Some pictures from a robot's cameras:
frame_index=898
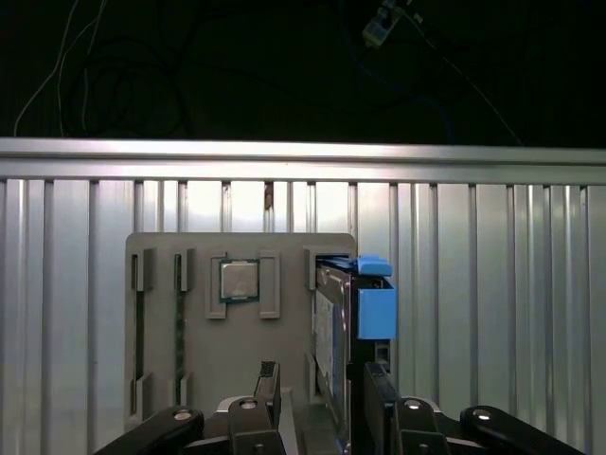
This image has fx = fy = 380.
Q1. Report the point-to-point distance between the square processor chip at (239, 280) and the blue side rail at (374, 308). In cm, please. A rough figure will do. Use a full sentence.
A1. The segment joining the square processor chip at (239, 280) and the blue side rail at (374, 308) has a length of 17 centimeters.

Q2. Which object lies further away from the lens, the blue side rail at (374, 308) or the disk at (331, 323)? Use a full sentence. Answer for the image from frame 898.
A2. For the blue side rail at (374, 308) versus the disk at (331, 323), the deeper object is the disk.

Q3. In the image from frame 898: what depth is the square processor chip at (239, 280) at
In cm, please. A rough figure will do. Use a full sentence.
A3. The camera's distance to the square processor chip at (239, 280) comes out to 33 centimeters.

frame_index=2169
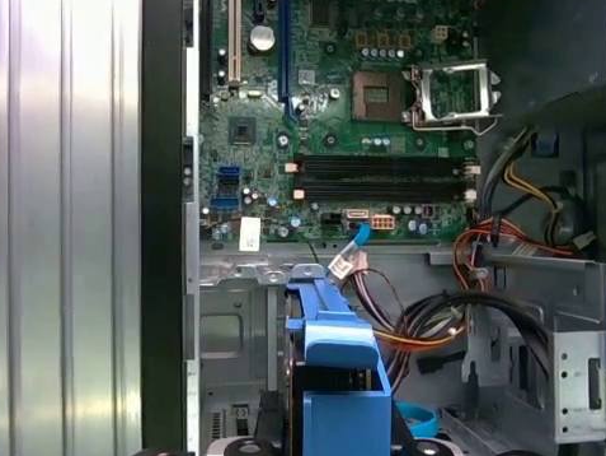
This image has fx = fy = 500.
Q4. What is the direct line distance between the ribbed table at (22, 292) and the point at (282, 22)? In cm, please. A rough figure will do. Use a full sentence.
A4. Going straight from the ribbed table at (22, 292) to the point at (282, 22) covers 30 centimeters.

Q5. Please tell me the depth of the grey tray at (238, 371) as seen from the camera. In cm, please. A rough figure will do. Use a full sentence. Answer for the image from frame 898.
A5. The grey tray at (238, 371) lies at roughly 34 centimeters from the camera.

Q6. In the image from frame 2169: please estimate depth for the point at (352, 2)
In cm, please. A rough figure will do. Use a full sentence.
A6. From the lens, the point at (352, 2) is about 41 centimeters away.

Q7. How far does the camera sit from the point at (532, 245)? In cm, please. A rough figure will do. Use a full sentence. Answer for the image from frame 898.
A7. Measured from the camera, the point at (532, 245) is 37 centimeters away.

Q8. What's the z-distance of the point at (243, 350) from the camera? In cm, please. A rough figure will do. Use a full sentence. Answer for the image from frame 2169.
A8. From where the picture was taken, the point at (243, 350) is about 41 centimeters away.

